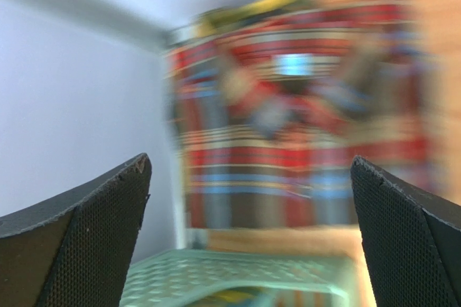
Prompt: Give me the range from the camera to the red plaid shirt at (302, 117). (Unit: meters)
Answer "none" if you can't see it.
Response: 0.384 m.

